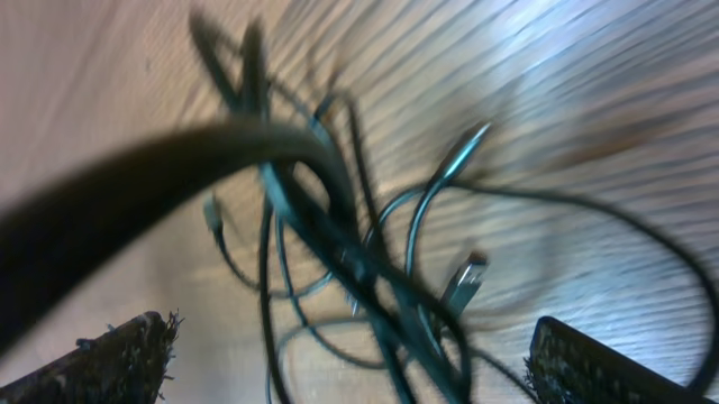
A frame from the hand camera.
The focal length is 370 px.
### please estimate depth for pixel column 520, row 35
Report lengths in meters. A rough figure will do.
Maybe 0.15 meters.

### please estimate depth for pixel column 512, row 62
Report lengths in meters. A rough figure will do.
Maybe 0.15 meters.

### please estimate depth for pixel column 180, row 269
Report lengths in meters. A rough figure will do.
Maybe 0.34 meters.

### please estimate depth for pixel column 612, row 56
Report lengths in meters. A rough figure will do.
Maybe 0.14 meters.

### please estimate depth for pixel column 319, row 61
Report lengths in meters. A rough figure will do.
Maybe 0.20 meters.

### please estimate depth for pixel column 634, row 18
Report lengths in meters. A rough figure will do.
Maybe 0.13 meters.

